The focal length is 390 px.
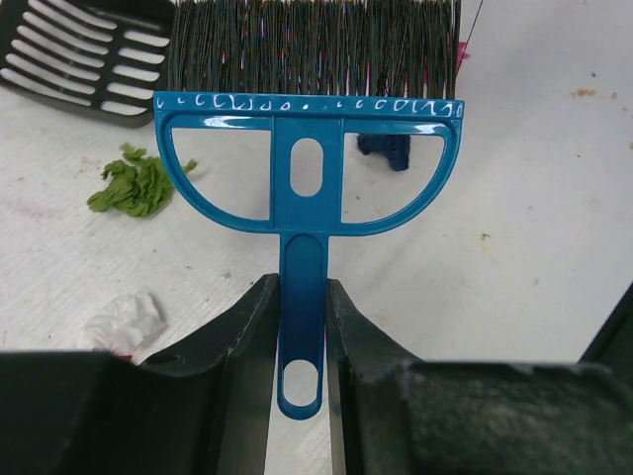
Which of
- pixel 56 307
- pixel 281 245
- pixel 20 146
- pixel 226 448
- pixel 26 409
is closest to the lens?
pixel 26 409

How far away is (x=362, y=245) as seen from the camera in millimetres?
278

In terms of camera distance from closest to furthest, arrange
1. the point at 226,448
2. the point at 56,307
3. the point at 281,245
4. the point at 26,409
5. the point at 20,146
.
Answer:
the point at 26,409 → the point at 226,448 → the point at 281,245 → the point at 56,307 → the point at 20,146

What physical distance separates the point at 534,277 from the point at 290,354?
220mm

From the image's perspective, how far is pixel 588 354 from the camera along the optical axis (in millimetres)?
276

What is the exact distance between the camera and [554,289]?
0.934 feet

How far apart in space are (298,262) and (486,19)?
1.051 ft

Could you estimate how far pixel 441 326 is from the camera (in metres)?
0.270

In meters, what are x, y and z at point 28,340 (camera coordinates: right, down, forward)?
(-0.182, 0.063, 0.244)

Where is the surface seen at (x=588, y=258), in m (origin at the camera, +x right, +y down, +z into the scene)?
(0.209, 0.013, 0.293)

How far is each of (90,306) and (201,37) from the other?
19.7 centimetres

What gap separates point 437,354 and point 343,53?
20.9cm

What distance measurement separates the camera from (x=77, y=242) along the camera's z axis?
0.855ft

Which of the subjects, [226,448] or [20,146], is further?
[20,146]

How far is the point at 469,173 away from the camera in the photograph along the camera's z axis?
0.300 meters

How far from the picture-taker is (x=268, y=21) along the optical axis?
0.131m

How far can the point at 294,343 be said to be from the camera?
148 millimetres

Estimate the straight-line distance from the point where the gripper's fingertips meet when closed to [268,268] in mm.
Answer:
122

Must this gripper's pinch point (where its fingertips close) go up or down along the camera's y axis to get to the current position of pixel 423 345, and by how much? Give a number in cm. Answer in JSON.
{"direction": "down", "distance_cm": 5.4}

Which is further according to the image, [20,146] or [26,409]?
[20,146]

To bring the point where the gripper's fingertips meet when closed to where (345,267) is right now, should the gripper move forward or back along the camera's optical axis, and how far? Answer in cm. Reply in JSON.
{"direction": "forward", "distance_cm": 12.4}

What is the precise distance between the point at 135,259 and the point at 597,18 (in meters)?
0.442

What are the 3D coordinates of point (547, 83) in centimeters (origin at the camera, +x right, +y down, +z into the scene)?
(19.8, -13.4, 32.7)

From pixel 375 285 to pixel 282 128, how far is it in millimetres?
165

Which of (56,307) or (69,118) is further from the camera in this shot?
(69,118)

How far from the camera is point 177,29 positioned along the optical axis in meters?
0.132

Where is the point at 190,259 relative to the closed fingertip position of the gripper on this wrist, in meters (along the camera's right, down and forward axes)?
(-0.080, -0.005, 0.116)
